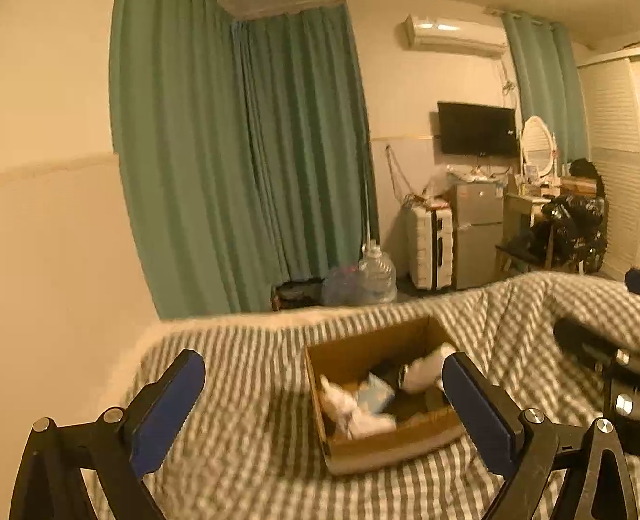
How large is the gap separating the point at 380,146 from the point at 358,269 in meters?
1.06

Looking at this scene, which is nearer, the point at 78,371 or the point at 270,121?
the point at 78,371

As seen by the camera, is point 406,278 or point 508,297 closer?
point 508,297

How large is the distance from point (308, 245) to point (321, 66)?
1568mm

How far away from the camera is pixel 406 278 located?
2398 millimetres

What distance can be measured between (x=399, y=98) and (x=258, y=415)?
2.40 meters

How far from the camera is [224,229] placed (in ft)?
5.57

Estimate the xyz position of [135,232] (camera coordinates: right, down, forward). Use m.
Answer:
(-0.615, -0.095, 0.846)

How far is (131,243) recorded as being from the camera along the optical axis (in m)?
0.78

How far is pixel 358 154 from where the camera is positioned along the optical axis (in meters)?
2.30

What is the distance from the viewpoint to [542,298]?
0.47m

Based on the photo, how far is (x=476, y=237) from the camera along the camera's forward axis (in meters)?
1.94

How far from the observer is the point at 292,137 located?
2.28 meters

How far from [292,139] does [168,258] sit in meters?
1.60

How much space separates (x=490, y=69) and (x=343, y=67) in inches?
52.16

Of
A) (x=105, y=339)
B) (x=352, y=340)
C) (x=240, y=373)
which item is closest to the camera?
(x=352, y=340)

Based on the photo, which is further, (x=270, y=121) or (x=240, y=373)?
(x=270, y=121)

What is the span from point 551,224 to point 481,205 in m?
0.70

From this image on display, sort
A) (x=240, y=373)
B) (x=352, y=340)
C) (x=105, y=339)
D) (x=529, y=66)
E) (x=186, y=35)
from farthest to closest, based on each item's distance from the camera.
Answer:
1. (x=529, y=66)
2. (x=186, y=35)
3. (x=105, y=339)
4. (x=240, y=373)
5. (x=352, y=340)

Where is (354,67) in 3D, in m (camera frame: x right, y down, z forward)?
(0.280, -1.575, 2.024)

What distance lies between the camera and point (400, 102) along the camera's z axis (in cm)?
208.7

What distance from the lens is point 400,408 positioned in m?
0.41

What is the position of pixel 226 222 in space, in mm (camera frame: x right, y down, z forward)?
(-558, -230, 1697)
